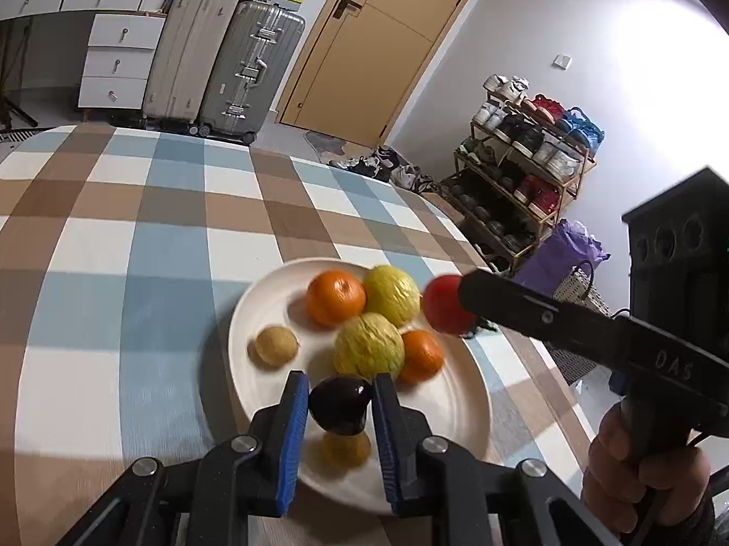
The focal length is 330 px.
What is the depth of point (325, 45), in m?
1.695
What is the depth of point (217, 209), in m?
0.299
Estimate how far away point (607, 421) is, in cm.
13.1
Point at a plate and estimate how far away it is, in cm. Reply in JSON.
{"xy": [453, 401], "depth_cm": 24.7}
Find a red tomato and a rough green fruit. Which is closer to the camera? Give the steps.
Red tomato: pixel (442, 307), depth ≈ 14.4 cm
Rough green fruit: pixel (370, 345), depth ≈ 19.2 cm
Compare the depths: 14.4 < 19.2
Closer to the camera: red tomato
